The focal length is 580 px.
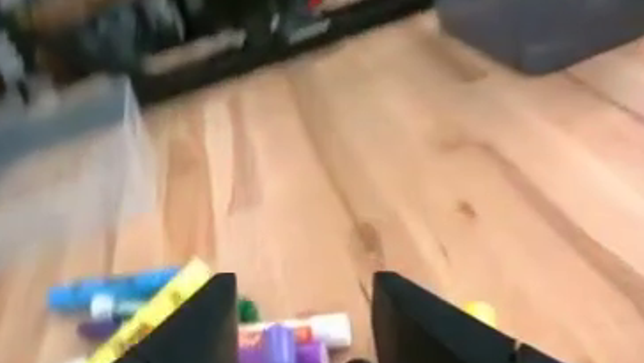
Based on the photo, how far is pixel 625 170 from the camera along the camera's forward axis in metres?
0.38

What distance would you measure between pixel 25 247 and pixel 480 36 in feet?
1.49

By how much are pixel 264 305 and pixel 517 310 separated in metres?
0.15

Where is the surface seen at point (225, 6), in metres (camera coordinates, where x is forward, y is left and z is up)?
(0.665, 0.113, 0.202)

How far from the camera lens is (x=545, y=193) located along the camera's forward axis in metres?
0.38

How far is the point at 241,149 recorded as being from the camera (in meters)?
0.54

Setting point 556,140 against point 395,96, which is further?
point 395,96

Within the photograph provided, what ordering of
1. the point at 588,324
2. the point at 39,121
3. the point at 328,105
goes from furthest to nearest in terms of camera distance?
the point at 39,121 > the point at 328,105 > the point at 588,324

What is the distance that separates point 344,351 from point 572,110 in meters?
0.27

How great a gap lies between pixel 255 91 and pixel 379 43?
150mm

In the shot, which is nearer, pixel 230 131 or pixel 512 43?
pixel 512 43

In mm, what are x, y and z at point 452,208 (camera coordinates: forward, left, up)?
(393, -85, -18)

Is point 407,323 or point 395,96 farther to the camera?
point 395,96

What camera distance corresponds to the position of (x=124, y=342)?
328 millimetres

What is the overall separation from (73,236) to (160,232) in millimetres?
83

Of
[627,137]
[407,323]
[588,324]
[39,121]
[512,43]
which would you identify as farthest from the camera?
[39,121]

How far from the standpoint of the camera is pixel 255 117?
590mm

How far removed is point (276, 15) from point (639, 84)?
1.304 feet

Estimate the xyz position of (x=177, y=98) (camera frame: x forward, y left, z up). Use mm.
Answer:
(690, 176, 101)

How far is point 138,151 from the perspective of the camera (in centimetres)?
50.2

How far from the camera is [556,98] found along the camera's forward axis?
47.3cm

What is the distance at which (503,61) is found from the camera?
1.786 feet

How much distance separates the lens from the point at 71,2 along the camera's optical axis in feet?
5.15
